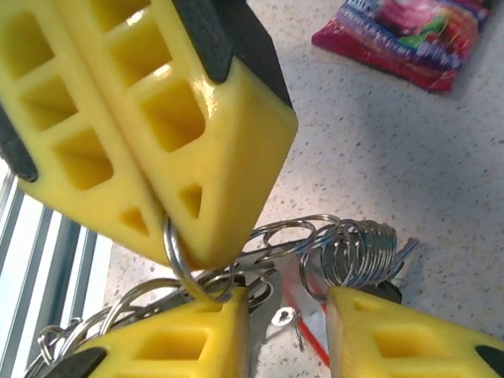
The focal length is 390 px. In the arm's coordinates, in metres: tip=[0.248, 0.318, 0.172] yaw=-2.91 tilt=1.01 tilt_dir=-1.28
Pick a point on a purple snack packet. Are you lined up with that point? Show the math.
Purple snack packet: pixel (419, 11)
Spot straight below the gripper: (313, 360)
Error right in the image ≈ 0.103 m
Error up in the image ≈ 0.258 m
Image right, in the arm's axes = (cos(yaw), sin(yaw)) = (cos(-2.91), sin(-2.91)) = (-0.973, -0.230)
Image up, in the arm's axes = (-sin(yaw), cos(yaw)) = (0.230, -0.973)
Move = error right × image right + error up × image up = 0.103 × (-0.973, -0.230) + 0.258 × (0.230, -0.973) = (-0.041, -0.275) m
Target = tip + move = (0.248, 0.318) + (-0.041, -0.275) = (0.207, 0.043) m
Length of the move = √((-0.041)² + (-0.275)²) = 0.278 m
Lined up (within 0.02 m)? 0.278 ≥ 0.02, so no
